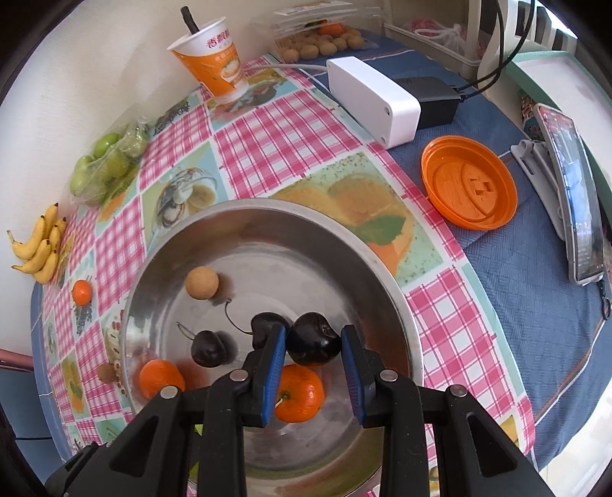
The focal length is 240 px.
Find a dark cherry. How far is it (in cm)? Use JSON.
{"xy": [313, 342], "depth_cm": 10.9}
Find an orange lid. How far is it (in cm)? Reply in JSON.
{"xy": [470, 185], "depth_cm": 14.8}
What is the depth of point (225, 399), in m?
0.064
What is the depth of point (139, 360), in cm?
15.8
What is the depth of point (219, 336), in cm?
16.7
